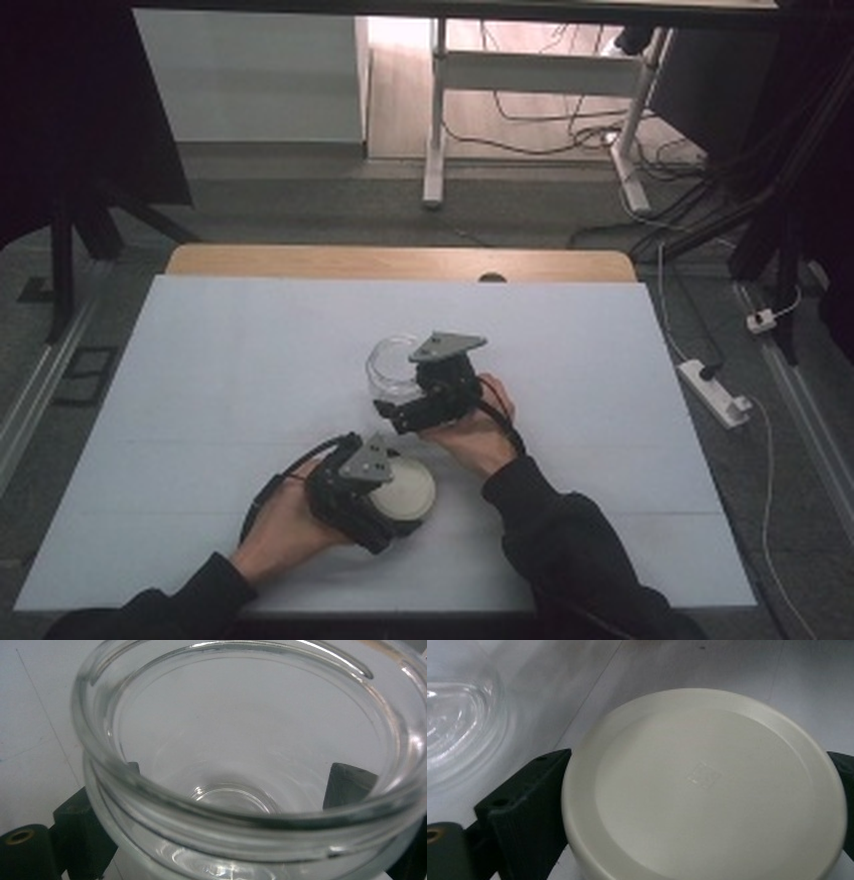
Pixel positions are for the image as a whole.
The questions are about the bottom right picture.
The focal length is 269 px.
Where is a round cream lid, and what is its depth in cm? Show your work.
Position in the image: (702, 826)
Edge pixels: (563, 814), (846, 809)
Size in the image = √((846 − 563)² + (814 − 809)²) = 283 px
Real size ≈ 7.6 cm
Depth = focal length × real size ÷ size in the image = 269 × 7.6 ÷ 283 = 7.2 cm
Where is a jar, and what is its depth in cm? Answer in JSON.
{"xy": [448, 721], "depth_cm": 13.8}
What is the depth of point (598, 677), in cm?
15.0
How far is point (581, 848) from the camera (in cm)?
6.6
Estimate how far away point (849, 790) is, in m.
0.079
